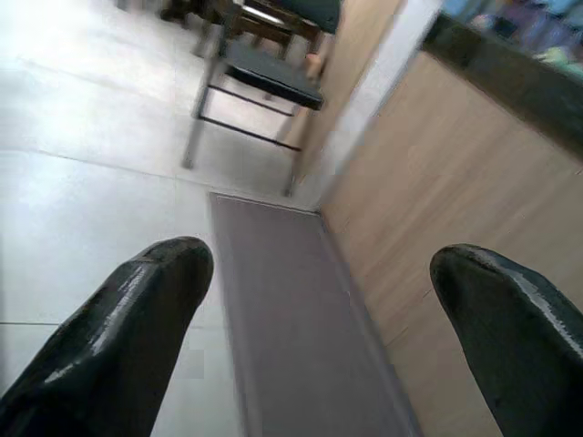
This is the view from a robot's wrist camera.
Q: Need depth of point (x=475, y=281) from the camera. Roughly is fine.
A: Maybe 84 mm.
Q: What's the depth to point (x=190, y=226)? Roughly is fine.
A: About 1085 mm from the camera.
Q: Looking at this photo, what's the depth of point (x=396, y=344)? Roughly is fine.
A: Point (x=396, y=344) sits about 1050 mm away.
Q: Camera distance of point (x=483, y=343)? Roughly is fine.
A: That's 82 mm.
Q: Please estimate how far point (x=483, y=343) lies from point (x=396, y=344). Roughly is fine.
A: Best guess: 1058 mm.
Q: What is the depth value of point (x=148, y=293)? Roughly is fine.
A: Estimated at 71 mm.
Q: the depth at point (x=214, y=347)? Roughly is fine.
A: Roughly 865 mm from the viewpoint.
